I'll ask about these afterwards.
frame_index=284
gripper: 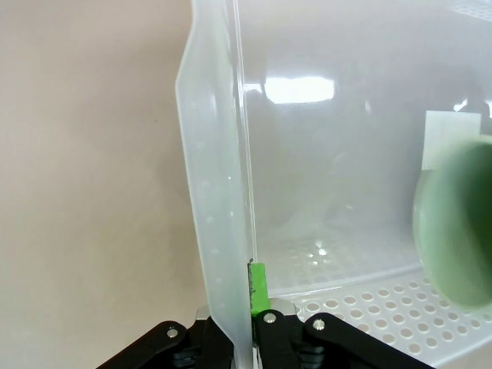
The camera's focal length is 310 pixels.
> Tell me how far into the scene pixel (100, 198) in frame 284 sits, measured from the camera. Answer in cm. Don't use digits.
nineteen centimetres
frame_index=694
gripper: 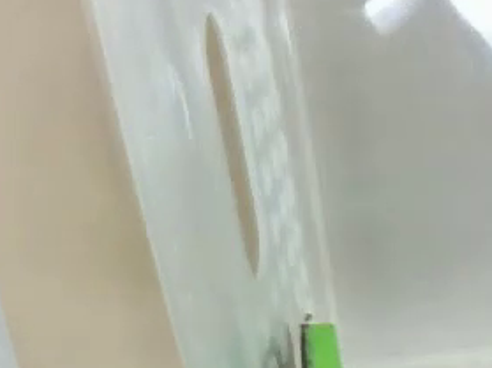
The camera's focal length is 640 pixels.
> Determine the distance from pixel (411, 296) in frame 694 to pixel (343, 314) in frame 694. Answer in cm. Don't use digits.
two centimetres
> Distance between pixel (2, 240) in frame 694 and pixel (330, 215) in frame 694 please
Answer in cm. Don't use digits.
twelve centimetres
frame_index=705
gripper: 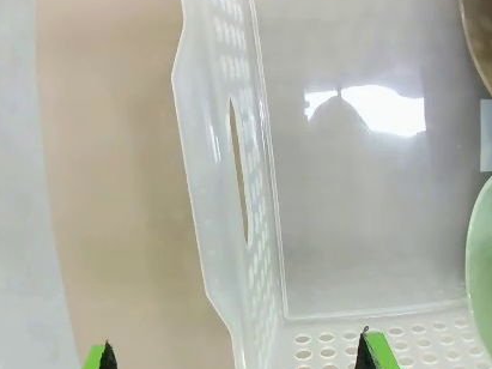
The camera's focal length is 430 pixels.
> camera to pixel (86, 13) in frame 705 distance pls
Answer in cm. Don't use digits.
nineteen centimetres
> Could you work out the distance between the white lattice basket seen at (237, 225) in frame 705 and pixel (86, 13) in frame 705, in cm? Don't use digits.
thirteen centimetres
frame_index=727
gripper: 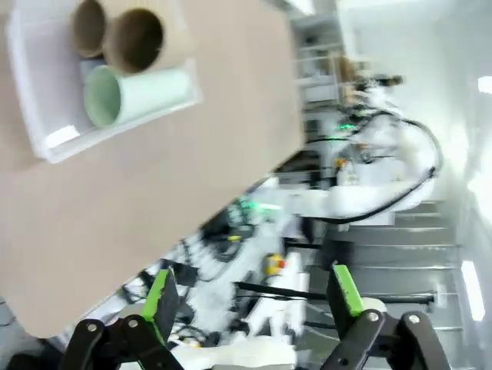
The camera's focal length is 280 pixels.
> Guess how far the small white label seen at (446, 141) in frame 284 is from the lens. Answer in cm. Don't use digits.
seventeen centimetres
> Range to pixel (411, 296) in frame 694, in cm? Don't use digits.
twenty centimetres
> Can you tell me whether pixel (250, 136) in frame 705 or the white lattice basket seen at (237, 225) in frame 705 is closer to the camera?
the white lattice basket seen at (237, 225) in frame 705
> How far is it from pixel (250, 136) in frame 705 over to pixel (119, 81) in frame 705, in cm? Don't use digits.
seven centimetres
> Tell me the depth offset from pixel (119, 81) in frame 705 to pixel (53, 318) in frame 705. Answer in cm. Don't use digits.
sixty centimetres
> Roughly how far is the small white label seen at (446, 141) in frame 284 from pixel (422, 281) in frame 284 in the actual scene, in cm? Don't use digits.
eleven centimetres
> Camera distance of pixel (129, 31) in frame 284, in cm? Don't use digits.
fifteen centimetres
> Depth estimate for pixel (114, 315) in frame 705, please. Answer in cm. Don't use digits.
twenty-three centimetres
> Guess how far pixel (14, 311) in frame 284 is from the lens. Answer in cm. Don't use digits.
twenty-three centimetres
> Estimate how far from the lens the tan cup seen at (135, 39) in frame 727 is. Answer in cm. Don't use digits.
thirty-one centimetres
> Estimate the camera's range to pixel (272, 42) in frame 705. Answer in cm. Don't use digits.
nineteen centimetres
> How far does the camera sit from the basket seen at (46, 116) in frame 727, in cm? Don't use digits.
thirty centimetres
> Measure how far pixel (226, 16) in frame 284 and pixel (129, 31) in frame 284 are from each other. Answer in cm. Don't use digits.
six centimetres
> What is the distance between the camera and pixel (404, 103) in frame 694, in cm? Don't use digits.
seventeen centimetres
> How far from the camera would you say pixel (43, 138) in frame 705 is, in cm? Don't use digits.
twenty-one centimetres
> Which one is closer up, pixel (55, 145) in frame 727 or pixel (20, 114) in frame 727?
pixel (20, 114) in frame 727
